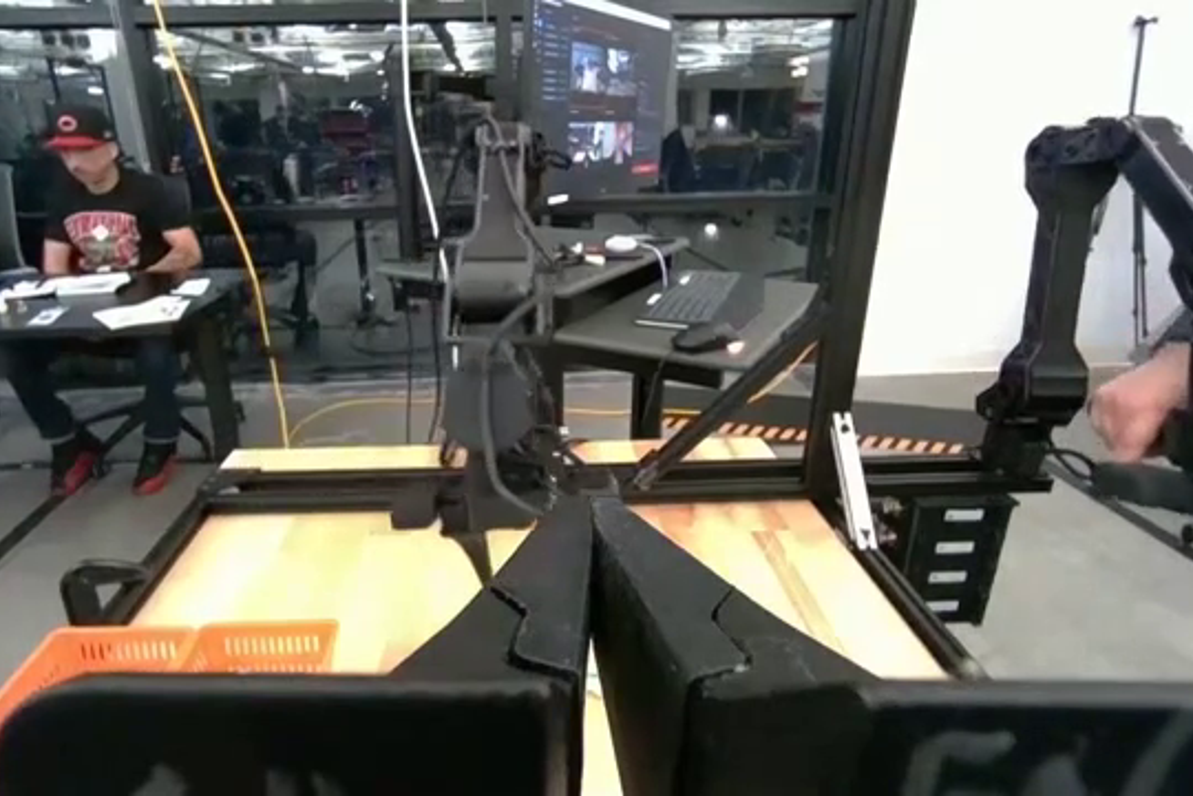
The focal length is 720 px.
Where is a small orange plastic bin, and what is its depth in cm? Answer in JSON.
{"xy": [279, 648], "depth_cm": 56.1}
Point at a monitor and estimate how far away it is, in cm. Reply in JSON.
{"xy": [597, 43], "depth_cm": 129.7}
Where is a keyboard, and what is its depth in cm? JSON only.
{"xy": [681, 308], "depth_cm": 126.8}
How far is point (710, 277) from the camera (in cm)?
146.8
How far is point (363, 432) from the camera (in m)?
2.766
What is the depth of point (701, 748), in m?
0.058
